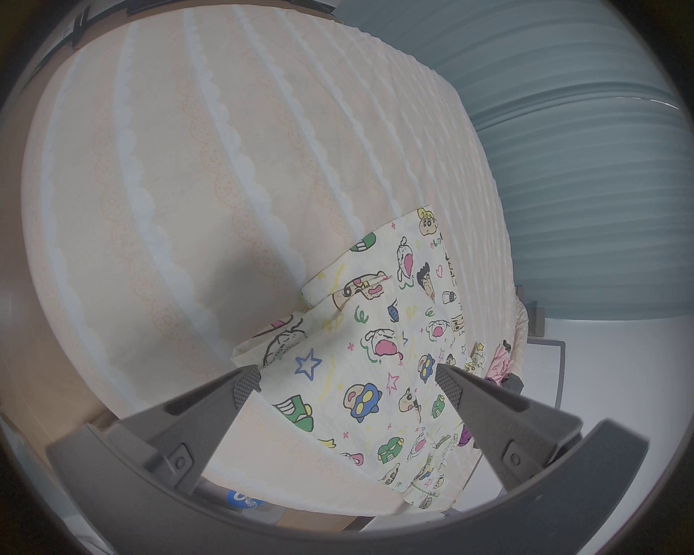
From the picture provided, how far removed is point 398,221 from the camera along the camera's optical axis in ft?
0.737

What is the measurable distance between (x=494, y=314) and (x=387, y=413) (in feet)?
2.051

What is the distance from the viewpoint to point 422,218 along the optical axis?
256mm

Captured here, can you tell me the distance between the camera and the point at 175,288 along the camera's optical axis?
0.092m

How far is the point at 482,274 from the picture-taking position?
0.459 metres

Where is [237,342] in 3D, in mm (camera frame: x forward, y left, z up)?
(115, 75, -45)

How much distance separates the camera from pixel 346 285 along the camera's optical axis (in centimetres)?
16.9

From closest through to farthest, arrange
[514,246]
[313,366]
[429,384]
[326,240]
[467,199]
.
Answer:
1. [313,366]
2. [326,240]
3. [429,384]
4. [467,199]
5. [514,246]

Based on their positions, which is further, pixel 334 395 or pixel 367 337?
pixel 367 337

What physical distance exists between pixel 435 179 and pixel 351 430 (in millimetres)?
406

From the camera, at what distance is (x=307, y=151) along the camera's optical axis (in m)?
0.153

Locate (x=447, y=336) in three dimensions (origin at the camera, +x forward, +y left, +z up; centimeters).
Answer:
(30.2, -18.1, -10.6)

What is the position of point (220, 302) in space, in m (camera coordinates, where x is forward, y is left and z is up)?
(0.109, 0.083, -0.016)

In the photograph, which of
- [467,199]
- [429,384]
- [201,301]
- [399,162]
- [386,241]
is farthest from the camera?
[467,199]

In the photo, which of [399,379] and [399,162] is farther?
[399,162]

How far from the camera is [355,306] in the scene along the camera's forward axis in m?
0.172

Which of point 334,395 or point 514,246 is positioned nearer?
point 334,395

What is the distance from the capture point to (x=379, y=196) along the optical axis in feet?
0.685

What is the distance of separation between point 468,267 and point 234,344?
45.4 cm

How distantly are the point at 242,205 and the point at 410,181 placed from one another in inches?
9.24

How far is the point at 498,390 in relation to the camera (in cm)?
4.8

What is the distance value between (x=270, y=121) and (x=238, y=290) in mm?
149

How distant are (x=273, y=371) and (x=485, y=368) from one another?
2.364ft
